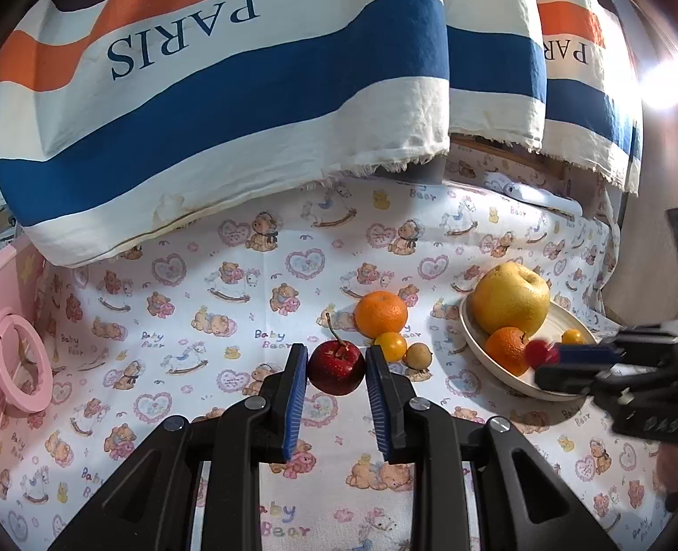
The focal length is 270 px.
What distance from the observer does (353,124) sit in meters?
0.141

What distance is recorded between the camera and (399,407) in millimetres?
78

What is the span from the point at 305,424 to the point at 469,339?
0.531ft

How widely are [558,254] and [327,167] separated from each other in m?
0.372

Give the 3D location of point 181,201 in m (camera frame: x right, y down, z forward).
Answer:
(-0.106, -0.051, 0.156)

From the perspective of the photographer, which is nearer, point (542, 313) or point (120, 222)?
point (120, 222)

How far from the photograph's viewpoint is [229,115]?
14.5 cm

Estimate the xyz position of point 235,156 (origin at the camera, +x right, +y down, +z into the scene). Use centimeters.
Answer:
(-6.7, -7.8, 15.6)

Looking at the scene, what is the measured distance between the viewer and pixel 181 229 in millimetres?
208

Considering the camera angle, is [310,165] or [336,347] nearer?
[336,347]

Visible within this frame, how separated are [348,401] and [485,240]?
22.0 cm

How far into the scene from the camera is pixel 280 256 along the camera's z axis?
9.67 inches

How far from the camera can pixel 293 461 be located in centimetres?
14.3

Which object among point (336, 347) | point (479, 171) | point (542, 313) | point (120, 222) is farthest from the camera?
point (479, 171)

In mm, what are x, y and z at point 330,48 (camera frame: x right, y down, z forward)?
(-5, -153, 136)

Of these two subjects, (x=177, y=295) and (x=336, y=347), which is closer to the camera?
(x=336, y=347)

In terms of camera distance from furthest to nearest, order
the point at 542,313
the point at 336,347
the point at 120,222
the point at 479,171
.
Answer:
the point at 479,171 → the point at 542,313 → the point at 120,222 → the point at 336,347

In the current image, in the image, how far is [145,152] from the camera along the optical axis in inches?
5.51

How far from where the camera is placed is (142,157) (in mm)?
141

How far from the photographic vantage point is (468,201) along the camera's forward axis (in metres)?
0.251

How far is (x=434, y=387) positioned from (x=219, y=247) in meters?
0.223

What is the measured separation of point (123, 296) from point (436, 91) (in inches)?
12.35

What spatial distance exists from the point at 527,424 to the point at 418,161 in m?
0.220
